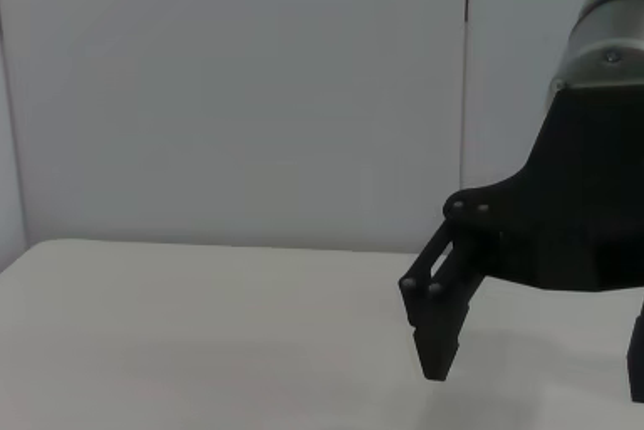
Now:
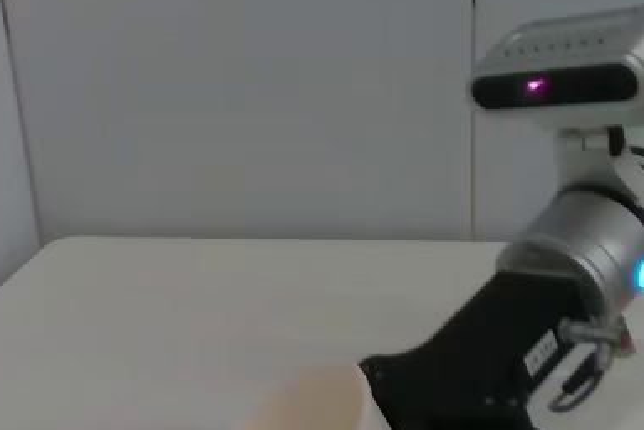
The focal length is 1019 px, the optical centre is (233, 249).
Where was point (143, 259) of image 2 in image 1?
[129, 263]
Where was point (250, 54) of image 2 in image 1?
[242, 62]
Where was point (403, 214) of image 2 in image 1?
[390, 226]
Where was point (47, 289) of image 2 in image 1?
[32, 290]
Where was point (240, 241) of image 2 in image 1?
[227, 248]
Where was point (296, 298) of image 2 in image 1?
[280, 306]
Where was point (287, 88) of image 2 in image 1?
[278, 97]
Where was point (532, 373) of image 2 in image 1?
moved
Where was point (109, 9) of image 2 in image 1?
[103, 12]
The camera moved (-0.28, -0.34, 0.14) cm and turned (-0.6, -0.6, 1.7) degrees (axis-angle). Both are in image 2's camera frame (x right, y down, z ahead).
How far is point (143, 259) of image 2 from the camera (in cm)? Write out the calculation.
Same point in image 1: (129, 263)
Lens distortion: small
Corrected for the turn = (129, 263) rotated by (0.6, 0.6, -1.7) degrees = (140, 255)
Disparity in y = 255 − 259 = -4 px, too small to triangulate
Estimated depth ≈ 87.0 cm
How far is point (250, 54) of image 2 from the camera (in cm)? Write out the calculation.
Same point in image 1: (242, 62)
Lens distortion: small
Corrected for the turn = (242, 62) rotated by (0.6, 0.6, -1.7) degrees = (247, 51)
Disparity in x = 247 − 250 = -3 px, too small to triangulate
Estimated depth ≈ 84.7 cm
